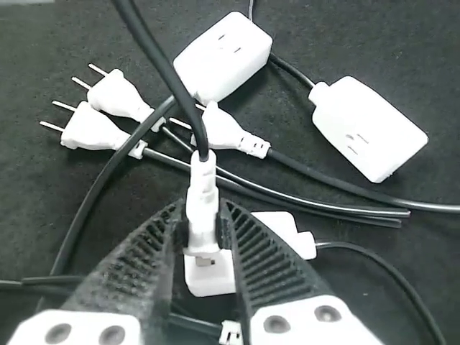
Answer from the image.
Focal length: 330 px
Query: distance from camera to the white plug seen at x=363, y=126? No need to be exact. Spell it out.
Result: One hundred forty-nine millimetres
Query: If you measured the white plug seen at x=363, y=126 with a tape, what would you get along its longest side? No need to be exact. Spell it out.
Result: Fifty-five millimetres
